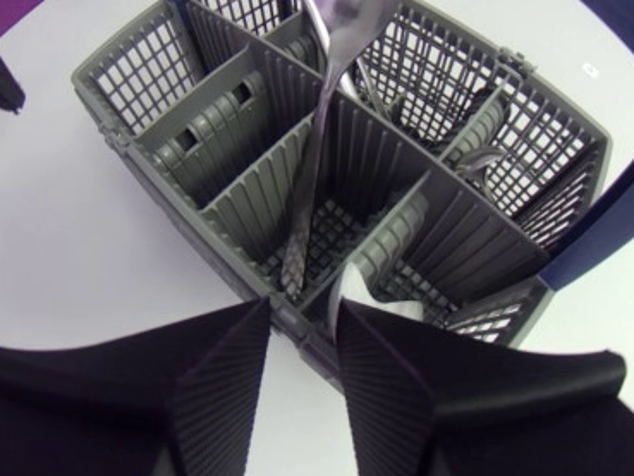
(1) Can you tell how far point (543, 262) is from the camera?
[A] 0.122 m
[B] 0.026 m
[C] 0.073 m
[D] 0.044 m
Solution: [A]
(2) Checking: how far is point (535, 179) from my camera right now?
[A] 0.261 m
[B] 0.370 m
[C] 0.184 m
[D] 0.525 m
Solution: [C]
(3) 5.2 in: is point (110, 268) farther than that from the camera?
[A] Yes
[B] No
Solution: [A]
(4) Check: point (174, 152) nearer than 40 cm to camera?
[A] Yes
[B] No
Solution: [A]
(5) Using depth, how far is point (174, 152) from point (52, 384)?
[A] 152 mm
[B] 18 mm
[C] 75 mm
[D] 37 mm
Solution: [A]
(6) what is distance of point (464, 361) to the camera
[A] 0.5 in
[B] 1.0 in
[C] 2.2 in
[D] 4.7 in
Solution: [C]
